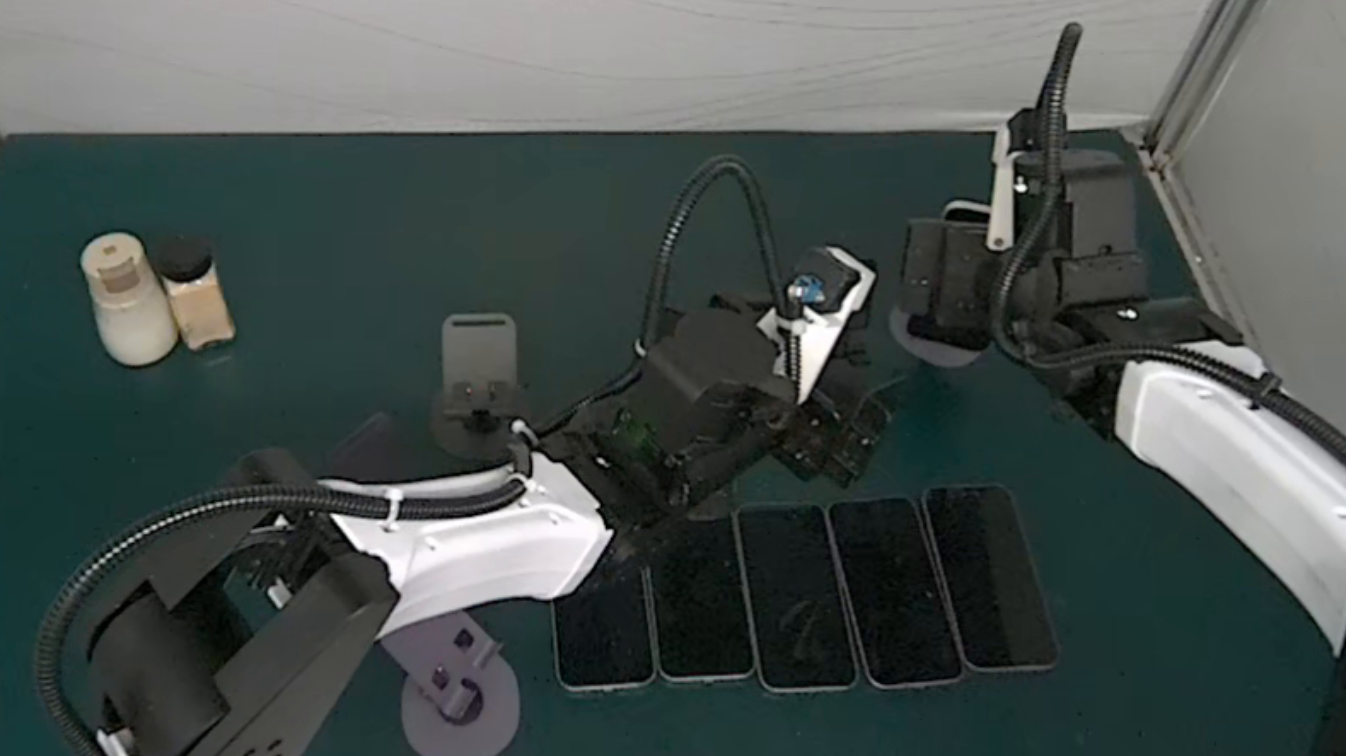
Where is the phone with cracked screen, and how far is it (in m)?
(886, 553), 0.953 m
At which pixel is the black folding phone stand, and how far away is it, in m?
(688, 359), 0.676 m
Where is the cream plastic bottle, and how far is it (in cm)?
(137, 325), 105.3 cm
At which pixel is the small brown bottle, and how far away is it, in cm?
(191, 279), 101.0 cm
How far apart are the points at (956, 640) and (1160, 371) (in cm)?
36.8
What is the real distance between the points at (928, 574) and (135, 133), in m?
0.862
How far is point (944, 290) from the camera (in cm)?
83.4
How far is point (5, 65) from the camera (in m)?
1.205
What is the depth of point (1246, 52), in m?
1.164
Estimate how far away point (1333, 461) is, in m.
0.541
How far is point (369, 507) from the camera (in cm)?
54.5
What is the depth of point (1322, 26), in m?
1.048
